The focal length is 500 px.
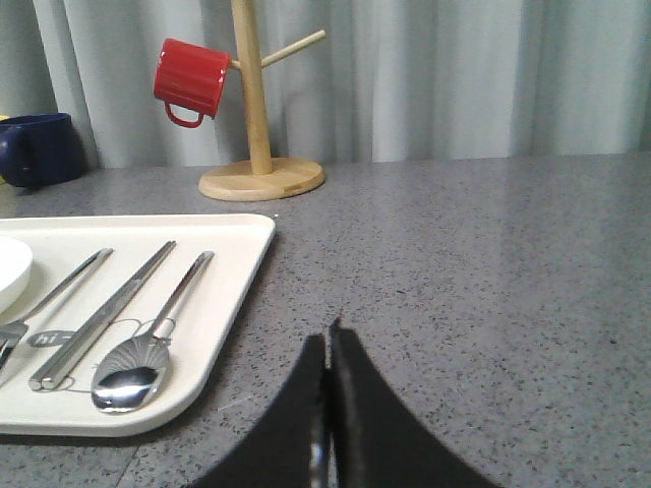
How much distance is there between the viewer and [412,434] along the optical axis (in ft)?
0.24

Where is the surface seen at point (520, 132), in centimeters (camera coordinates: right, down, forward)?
(24.9, -12.5, 63.4)

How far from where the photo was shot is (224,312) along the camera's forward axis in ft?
1.08

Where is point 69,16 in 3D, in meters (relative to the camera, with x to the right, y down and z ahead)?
(-0.322, -0.275, 0.644)

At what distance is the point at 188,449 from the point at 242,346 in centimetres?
7.8

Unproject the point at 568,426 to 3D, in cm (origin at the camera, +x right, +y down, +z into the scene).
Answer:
(10.9, 8.6, 22.5)

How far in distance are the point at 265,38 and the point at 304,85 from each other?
0.08 m

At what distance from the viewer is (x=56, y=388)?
267mm

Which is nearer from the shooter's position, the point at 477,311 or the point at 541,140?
the point at 477,311

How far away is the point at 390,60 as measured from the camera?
60.9cm

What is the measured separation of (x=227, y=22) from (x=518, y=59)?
358mm

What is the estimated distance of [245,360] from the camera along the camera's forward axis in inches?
11.08

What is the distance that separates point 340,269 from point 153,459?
0.636ft

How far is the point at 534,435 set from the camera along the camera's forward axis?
0.22m

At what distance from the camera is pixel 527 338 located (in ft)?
0.94

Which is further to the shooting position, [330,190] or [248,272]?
[330,190]

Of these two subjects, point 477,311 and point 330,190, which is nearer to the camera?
point 477,311

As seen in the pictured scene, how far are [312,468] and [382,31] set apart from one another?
0.60 m

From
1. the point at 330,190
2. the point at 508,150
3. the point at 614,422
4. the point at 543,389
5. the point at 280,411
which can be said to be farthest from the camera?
the point at 508,150

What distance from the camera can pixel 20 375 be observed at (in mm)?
279

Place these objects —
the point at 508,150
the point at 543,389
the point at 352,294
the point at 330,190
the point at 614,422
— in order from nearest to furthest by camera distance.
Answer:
the point at 614,422
the point at 543,389
the point at 352,294
the point at 330,190
the point at 508,150

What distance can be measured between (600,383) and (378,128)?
1.497 ft

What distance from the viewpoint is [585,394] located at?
243 millimetres
